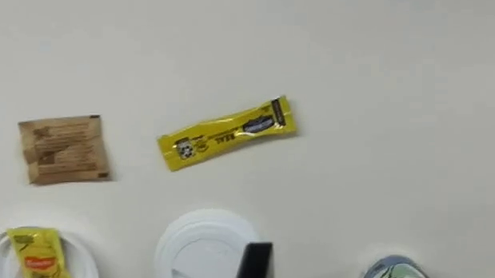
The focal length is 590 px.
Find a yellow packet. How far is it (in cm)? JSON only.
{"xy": [214, 136], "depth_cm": 46.6}
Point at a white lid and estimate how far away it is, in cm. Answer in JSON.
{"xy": [208, 236], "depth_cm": 48.0}
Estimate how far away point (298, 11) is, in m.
0.447
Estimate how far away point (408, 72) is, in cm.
46.7
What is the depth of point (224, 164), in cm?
47.9
